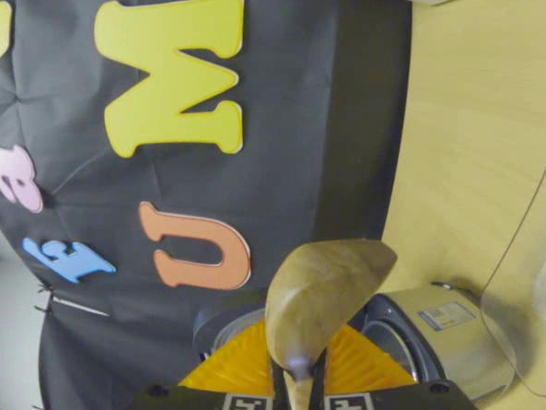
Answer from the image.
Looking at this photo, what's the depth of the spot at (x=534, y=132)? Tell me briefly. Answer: Close to 0.269m.
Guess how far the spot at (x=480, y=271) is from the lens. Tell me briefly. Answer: Roughly 0.387m.
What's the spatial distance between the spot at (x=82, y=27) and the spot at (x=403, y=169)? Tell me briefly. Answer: Around 0.772m.
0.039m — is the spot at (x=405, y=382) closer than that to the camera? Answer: No
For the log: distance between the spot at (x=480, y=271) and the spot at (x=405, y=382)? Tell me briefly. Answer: Estimated: 0.423m.
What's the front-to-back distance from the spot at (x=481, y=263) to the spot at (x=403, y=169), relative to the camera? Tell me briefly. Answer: by 0.230m
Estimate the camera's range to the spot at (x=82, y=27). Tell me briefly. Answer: Around 0.408m.
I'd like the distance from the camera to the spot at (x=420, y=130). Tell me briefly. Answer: Depth: 0.539m.
